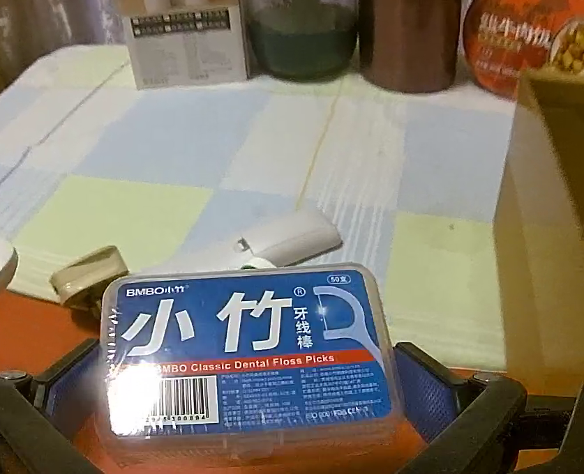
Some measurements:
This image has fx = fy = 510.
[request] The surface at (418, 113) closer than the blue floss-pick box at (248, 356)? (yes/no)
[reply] No
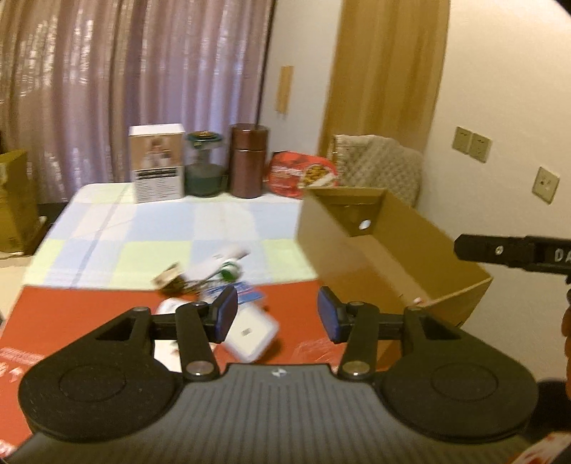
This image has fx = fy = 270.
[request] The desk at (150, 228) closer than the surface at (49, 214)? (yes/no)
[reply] Yes
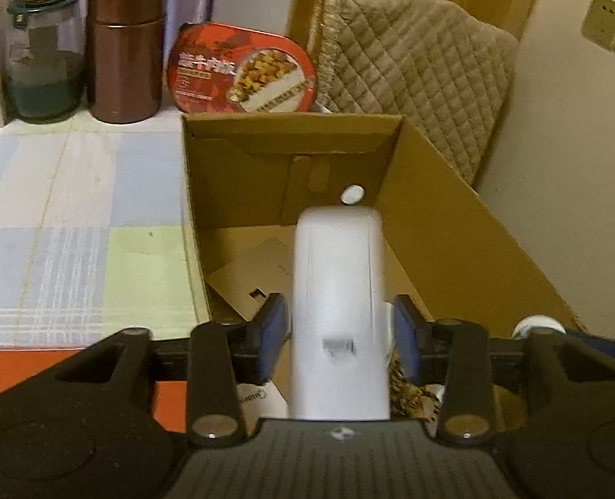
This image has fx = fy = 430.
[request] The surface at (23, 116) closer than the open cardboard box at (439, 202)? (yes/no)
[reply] No
